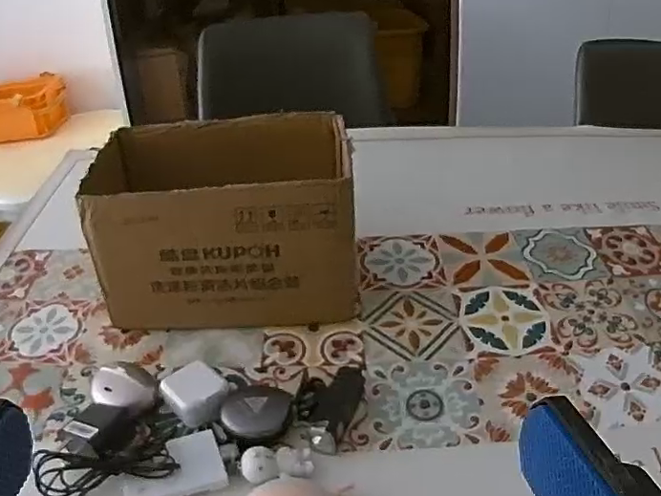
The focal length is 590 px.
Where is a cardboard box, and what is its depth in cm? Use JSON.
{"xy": [216, 221], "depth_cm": 48.6}
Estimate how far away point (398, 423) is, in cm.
44.0
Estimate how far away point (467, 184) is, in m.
0.743
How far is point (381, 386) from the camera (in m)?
0.476
